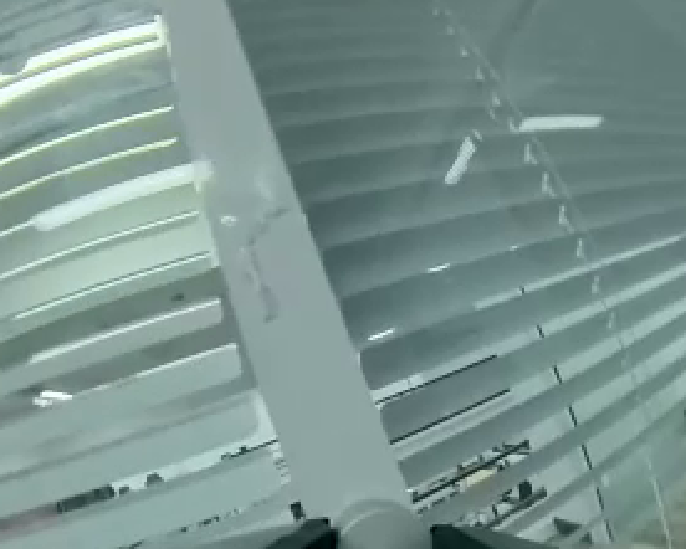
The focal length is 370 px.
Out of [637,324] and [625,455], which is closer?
[625,455]

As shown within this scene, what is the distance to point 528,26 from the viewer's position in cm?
28.0

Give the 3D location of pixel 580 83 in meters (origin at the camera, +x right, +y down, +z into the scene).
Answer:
(0.184, -0.161, 0.260)

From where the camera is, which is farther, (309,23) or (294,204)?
(309,23)

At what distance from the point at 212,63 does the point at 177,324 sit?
0.385 feet

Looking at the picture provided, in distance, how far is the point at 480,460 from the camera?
0.447 ft

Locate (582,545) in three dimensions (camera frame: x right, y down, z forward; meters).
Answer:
(0.112, 0.124, 0.126)

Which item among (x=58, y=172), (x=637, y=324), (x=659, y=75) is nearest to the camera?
(x=58, y=172)

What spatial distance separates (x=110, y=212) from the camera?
0.149 m

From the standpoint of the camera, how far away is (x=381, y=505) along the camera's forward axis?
96mm

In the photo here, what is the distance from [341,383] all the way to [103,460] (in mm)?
91

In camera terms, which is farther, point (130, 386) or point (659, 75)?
point (659, 75)

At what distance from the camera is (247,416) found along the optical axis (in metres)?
0.125

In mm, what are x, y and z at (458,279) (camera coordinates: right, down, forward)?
(53, 1, 170)

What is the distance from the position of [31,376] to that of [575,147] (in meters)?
0.319

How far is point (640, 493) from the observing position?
0.138 meters

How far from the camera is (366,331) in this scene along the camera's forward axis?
0.152 metres

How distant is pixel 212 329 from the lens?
13.7 centimetres

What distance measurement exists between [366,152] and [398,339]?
9.6cm

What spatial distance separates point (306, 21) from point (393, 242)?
0.164 m

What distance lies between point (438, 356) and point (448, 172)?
0.326ft

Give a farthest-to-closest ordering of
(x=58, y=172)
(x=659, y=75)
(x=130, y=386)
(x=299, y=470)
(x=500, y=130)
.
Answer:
(x=659, y=75) > (x=500, y=130) > (x=58, y=172) > (x=130, y=386) > (x=299, y=470)

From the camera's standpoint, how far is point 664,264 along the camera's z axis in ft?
0.666
